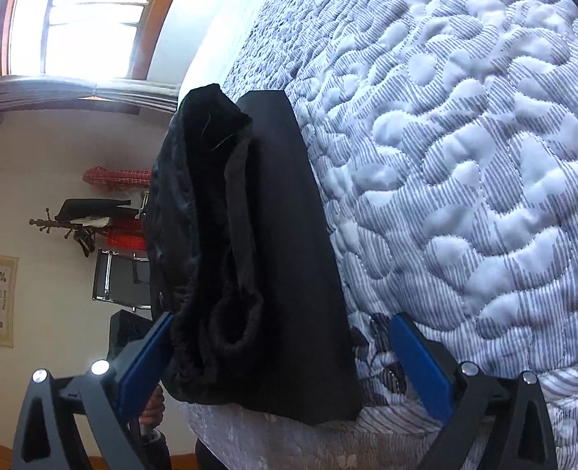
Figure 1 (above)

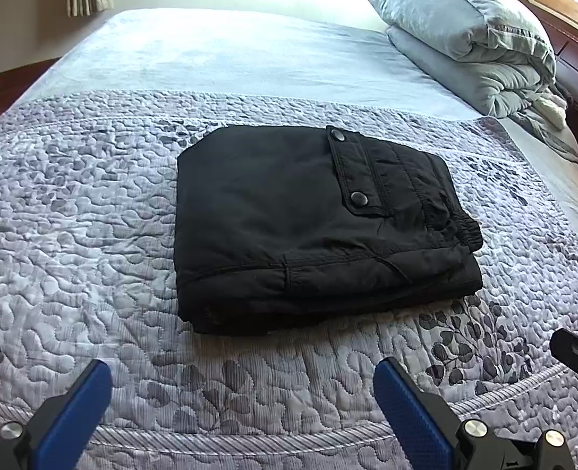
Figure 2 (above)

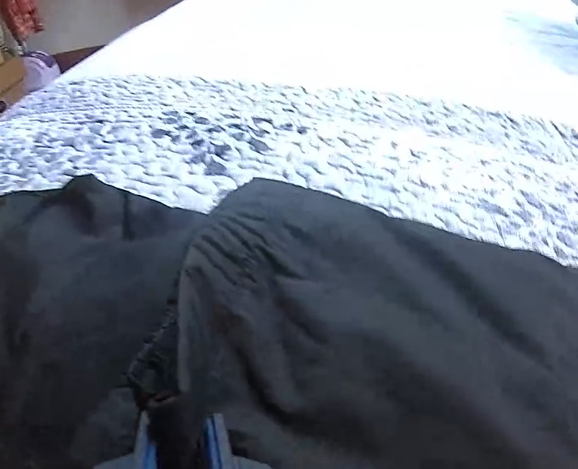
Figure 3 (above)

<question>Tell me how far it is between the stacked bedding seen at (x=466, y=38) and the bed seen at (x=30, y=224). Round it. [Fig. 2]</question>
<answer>Approximately 120 cm.</answer>
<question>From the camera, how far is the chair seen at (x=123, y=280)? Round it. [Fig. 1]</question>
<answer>Approximately 160 cm.</answer>
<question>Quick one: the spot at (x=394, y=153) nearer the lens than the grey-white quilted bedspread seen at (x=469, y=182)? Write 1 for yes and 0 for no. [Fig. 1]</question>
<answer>0</answer>
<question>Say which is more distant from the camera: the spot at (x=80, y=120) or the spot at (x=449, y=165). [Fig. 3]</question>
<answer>The spot at (x=80, y=120).</answer>
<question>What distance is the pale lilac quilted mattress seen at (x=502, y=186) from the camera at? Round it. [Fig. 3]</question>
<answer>Approximately 41 cm.</answer>
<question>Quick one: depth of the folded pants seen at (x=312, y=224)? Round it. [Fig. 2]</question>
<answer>Approximately 30 cm.</answer>
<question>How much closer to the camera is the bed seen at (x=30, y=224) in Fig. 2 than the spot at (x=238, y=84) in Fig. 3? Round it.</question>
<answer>34 cm.</answer>
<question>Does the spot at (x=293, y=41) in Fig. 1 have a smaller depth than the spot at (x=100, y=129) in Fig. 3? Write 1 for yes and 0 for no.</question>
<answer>1</answer>
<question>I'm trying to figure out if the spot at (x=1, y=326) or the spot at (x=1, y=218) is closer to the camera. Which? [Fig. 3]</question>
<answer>The spot at (x=1, y=326).</answer>
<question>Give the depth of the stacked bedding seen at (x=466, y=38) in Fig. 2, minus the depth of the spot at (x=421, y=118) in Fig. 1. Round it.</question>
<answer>70 cm.</answer>
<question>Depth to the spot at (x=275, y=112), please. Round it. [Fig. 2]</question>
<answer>Approximately 61 cm.</answer>
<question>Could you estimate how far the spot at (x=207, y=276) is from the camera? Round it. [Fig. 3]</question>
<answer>Approximately 21 cm.</answer>
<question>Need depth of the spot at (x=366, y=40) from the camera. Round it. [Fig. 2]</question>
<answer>Approximately 117 cm.</answer>
